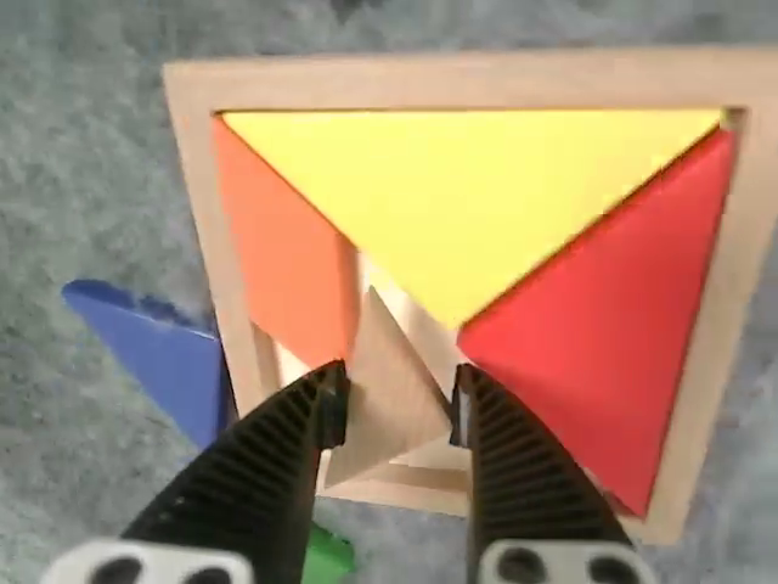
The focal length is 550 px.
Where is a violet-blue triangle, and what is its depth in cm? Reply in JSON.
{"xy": [147, 348], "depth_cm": 16.2}
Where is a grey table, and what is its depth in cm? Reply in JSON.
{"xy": [73, 146], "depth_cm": 13.9}
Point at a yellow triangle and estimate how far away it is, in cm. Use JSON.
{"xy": [474, 195], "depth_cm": 11.8}
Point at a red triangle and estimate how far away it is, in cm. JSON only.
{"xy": [609, 341], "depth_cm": 12.9}
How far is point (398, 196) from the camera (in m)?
0.12
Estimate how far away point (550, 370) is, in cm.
13.6
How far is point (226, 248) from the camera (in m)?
0.14
